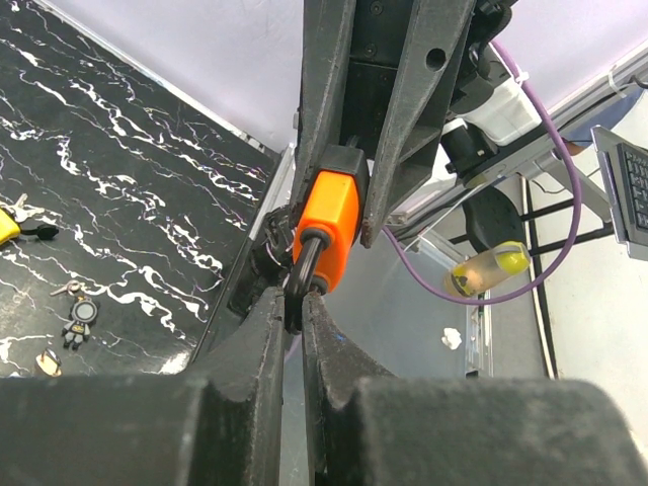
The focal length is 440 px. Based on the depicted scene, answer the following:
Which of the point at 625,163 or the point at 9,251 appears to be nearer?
the point at 9,251

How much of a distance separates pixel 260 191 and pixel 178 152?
0.502ft

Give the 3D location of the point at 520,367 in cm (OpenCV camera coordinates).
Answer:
(103.8, 65.7, 235.4)

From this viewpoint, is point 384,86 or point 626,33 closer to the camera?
point 384,86

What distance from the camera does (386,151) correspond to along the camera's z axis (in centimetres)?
17.7

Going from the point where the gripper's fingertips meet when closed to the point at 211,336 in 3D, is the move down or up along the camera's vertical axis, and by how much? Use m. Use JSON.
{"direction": "down", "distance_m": 0.109}

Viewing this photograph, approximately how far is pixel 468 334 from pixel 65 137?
81.5 centimetres

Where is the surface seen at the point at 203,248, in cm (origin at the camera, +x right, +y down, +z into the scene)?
(-18.2, 0.8, 64.7)

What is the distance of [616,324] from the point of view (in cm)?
233.8

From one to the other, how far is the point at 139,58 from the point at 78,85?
14.2 cm

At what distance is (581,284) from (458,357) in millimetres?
2144

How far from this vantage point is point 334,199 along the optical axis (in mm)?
158

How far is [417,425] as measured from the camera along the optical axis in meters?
0.031

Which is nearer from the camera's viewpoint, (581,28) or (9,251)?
(9,251)

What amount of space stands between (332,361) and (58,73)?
2.432 ft

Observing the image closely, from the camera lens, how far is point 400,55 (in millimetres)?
204

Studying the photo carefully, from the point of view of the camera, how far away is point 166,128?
713 mm

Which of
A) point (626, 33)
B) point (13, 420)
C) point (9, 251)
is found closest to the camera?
point (13, 420)

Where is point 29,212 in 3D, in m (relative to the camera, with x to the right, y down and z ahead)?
(-0.367, -0.039, 0.521)

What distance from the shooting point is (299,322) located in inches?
5.36

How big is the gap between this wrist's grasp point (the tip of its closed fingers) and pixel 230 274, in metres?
0.523

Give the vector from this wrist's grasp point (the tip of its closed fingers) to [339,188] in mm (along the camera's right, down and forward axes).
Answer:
(16, -39, 13)

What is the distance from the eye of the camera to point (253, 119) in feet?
2.733

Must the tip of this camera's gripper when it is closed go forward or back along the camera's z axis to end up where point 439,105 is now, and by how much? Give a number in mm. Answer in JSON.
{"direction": "forward", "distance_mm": 58}

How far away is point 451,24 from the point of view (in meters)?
0.179

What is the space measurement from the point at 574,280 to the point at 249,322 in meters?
2.983

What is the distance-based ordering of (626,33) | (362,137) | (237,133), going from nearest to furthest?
(362,137) < (626,33) < (237,133)
